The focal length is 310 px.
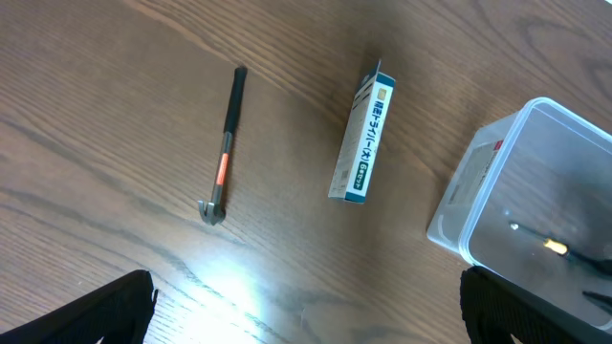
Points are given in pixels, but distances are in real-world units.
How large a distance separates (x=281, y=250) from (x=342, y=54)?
255 millimetres

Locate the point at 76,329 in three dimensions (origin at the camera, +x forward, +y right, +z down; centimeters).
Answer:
(6.6, -5.0, 3.4)

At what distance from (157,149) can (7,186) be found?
0.541 feet

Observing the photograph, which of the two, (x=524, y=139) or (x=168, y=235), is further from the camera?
(x=524, y=139)

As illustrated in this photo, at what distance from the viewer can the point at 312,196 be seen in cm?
37.6

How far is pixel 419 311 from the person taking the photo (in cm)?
37.8

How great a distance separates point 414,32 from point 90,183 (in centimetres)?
44.0

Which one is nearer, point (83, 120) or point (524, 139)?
point (83, 120)

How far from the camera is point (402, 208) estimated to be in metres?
0.386

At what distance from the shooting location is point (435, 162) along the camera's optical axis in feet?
1.298

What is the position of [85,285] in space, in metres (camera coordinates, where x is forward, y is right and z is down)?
(0.342, -0.248, 0.126)

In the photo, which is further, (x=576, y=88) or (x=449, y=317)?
(x=576, y=88)

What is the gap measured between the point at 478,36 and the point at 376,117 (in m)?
0.232

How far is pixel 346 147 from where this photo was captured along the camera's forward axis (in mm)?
353

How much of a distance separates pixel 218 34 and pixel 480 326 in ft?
1.300

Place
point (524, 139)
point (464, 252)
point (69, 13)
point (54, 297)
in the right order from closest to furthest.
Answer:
point (464, 252)
point (54, 297)
point (69, 13)
point (524, 139)

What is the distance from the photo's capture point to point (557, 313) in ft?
0.217

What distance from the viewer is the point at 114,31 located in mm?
367

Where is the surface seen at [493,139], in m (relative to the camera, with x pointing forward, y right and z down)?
(0.338, 0.203, -0.035)

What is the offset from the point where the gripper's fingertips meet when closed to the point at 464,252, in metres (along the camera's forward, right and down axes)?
(0.195, 0.148, 0.042)

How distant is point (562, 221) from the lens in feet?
1.335

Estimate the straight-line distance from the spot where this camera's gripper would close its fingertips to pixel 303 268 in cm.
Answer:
28.4

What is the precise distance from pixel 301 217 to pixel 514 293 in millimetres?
305

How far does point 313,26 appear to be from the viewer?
0.394 meters

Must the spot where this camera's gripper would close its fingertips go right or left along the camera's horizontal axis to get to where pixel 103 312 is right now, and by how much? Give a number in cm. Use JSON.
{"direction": "left", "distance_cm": 4.8}

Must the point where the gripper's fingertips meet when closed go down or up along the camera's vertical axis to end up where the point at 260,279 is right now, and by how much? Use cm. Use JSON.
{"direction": "down", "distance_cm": 9.1}

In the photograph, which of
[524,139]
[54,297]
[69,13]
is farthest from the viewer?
[524,139]
